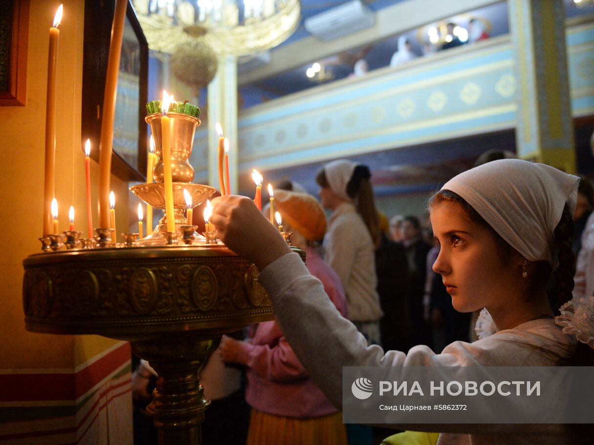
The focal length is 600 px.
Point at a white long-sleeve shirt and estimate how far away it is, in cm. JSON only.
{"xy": [354, 262], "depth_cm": 266.6}
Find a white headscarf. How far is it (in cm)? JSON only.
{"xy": [519, 202], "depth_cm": 98.3}
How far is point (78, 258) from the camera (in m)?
0.763
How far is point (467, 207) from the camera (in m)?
0.995
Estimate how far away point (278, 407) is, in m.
1.795
